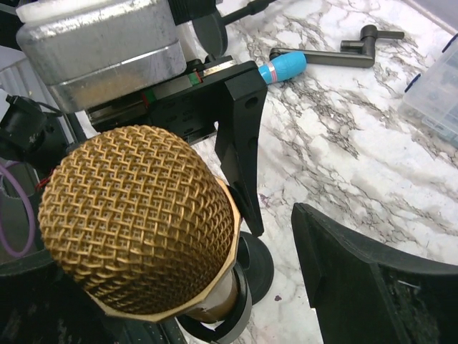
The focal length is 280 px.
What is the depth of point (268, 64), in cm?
51.2
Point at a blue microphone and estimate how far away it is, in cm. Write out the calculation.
Location: (287, 66)
Edges: (279, 56), (288, 79)
Span in pixels = √((288 - 279)² + (79 - 56)²) = 25 px
Physical span ≈ 4.3 cm
Distance = focal length · physical span / span in pixels = 280 · 4.3 / 25 = 48.2 cm
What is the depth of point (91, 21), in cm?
7.5
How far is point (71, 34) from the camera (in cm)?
7.5
